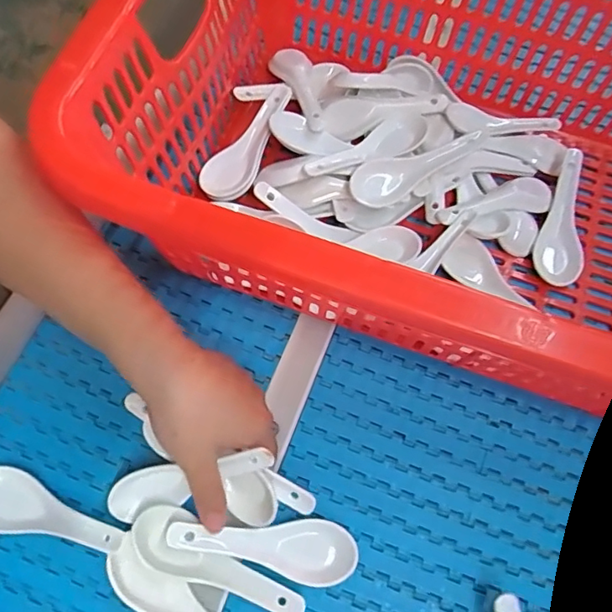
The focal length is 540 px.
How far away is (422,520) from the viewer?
39.4 cm

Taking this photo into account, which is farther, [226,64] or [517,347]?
[226,64]

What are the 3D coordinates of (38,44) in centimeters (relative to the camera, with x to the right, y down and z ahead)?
(-79.7, -78.2, 161.7)

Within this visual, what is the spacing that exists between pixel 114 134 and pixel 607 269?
42.0cm

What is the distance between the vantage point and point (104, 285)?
320 mm

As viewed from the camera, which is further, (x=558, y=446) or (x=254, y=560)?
(x=558, y=446)

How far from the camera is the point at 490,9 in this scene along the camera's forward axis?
0.473m

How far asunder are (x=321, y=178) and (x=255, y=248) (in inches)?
8.29

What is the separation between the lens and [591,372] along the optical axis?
0.262 metres

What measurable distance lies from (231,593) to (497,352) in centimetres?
23.7

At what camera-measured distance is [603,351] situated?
263mm

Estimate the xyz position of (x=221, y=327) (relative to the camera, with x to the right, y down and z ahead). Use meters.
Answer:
(-0.069, 0.017, 0.443)

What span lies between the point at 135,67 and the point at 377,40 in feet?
0.958

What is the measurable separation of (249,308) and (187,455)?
151mm

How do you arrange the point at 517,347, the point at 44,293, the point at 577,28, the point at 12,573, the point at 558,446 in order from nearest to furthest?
the point at 517,347 → the point at 44,293 → the point at 12,573 → the point at 558,446 → the point at 577,28

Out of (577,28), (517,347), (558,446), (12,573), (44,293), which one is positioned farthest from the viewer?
(577,28)

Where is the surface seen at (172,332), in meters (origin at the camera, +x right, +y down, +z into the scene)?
(-0.083, 0.016, 0.336)

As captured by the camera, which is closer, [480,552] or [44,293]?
[44,293]

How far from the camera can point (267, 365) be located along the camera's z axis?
1.427 feet

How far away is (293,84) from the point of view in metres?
0.506

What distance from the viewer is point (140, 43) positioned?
1.166 ft

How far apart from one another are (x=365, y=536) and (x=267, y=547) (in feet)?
0.230

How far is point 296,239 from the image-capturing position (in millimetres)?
277
